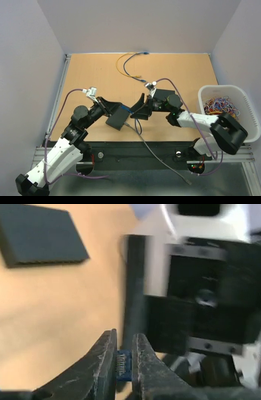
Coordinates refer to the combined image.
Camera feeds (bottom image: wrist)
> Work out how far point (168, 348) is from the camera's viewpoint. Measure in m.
Approx. 0.266 m.
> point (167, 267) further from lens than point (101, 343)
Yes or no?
Yes.
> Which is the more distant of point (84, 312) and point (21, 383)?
Point (84, 312).
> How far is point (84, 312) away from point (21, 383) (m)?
Approx. 0.169 m.
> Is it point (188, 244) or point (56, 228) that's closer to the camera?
Point (188, 244).
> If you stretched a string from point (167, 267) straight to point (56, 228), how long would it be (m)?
Approx. 0.290 m.
